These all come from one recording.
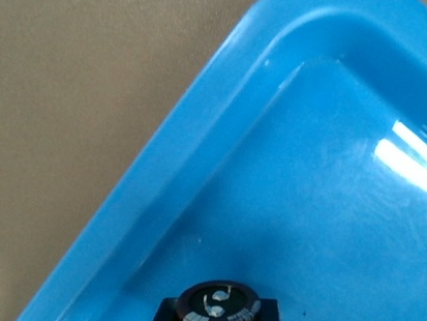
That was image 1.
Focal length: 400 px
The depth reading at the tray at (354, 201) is 0.16 meters.
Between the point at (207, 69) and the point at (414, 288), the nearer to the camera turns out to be the point at (207, 69).
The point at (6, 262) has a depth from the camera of 0.19 meters.
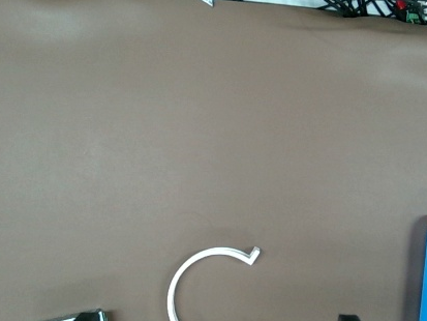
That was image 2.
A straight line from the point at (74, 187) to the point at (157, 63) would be 0.24 meters long.
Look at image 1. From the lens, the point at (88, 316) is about 0.17 meters away.
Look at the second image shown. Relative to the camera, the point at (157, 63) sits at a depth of 0.67 meters.
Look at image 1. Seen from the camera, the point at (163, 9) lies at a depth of 0.16 meters.
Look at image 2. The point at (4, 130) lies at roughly 0.66 meters from the camera.
